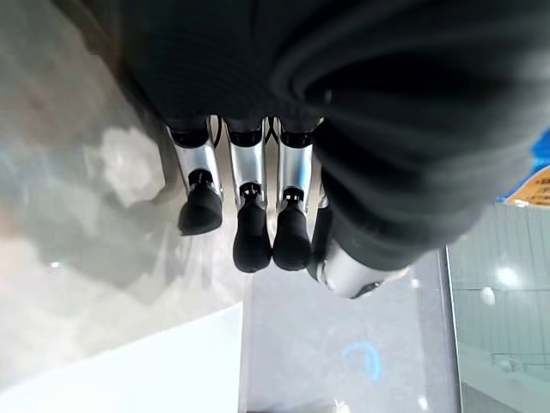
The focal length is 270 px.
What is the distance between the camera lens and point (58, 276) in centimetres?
8.1

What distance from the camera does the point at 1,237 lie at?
2.52 inches

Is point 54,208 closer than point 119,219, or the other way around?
point 54,208

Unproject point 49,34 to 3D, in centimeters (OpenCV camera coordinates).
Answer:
(-5.7, -4.6, 6.5)

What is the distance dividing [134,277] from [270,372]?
0.364 m

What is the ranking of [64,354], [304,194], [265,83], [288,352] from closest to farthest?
[265,83] → [64,354] → [304,194] → [288,352]

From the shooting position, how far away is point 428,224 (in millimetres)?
63

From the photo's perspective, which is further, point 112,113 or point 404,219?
point 112,113

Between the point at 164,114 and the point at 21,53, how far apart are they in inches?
1.36

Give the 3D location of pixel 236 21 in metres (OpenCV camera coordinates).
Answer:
(-0.009, -0.040, 0.054)

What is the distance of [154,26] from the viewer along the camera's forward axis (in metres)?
0.056

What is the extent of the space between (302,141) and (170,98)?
0.193ft

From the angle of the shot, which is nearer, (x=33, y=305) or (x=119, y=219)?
(x=33, y=305)

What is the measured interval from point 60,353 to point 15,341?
0.060 feet

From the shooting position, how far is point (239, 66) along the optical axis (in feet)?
0.200

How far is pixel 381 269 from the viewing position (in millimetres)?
89

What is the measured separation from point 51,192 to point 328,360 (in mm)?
441

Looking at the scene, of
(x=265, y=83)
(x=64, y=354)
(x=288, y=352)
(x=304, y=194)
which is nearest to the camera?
(x=265, y=83)

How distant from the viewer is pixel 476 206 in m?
0.061

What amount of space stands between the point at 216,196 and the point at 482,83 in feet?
0.341

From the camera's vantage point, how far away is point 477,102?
1.77 inches

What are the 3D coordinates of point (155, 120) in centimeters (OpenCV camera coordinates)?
(-5.2, -4.2, 11.3)

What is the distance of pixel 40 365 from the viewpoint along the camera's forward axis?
81 mm
